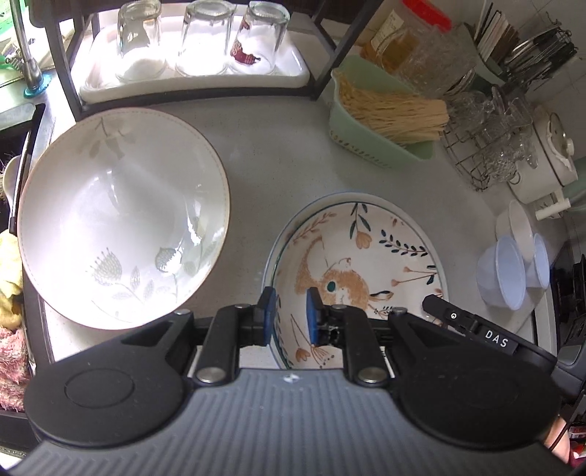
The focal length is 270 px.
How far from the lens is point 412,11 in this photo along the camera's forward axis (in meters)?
0.290

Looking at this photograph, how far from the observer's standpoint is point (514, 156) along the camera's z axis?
1.080ft

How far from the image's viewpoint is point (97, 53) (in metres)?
0.221

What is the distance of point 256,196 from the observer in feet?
0.859

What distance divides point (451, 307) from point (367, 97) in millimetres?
243

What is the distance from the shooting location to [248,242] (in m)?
0.244

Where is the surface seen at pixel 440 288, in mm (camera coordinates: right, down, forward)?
(160, 63, 266)

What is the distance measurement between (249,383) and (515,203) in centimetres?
56.0

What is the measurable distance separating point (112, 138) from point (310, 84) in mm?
242

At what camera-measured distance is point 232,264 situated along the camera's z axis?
0.765 feet

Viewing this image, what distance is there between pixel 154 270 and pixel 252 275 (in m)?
0.084

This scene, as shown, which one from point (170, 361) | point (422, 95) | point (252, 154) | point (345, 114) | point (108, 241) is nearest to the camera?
point (170, 361)

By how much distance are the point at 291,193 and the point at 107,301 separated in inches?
7.83

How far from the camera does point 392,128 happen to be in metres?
0.286

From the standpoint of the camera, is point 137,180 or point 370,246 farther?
point 370,246

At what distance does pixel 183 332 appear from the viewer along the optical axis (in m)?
0.080

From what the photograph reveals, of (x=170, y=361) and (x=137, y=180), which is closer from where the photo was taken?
(x=170, y=361)

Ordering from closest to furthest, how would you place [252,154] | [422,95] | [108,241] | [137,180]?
1. [108,241]
2. [137,180]
3. [252,154]
4. [422,95]

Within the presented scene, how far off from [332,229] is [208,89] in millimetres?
203

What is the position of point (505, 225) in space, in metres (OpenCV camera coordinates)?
(0.373, -0.009, 0.380)

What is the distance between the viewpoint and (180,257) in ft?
0.690

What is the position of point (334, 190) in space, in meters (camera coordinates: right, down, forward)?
(0.045, -0.043, 0.298)
